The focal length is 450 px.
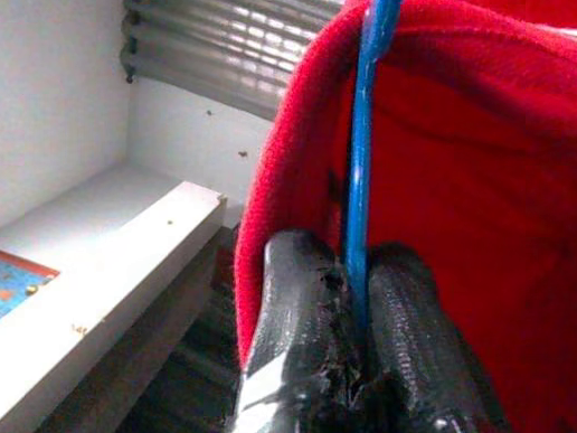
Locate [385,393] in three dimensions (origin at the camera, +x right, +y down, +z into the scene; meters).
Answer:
(0.013, 0.024, 0.061)

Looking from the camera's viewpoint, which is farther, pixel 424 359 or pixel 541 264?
pixel 541 264

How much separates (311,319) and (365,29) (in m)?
0.06

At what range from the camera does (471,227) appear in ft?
0.47

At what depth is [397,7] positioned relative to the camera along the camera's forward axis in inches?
3.10

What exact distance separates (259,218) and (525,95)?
0.06 m

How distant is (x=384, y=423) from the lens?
0.06 m

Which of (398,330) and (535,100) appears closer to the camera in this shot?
(398,330)

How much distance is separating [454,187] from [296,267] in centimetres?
8.1

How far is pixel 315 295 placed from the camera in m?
0.07

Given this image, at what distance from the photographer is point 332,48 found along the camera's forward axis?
0.09 meters

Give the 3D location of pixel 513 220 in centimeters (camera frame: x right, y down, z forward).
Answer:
(7.3, 0.2, 14.1)

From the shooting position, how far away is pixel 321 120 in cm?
9.3

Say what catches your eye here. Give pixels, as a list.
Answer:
- blue wire [365,119]

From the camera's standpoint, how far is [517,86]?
0.09 m

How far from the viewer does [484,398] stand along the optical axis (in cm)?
5.9

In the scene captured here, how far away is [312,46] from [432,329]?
0.192ft

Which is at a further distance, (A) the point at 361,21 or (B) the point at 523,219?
(B) the point at 523,219
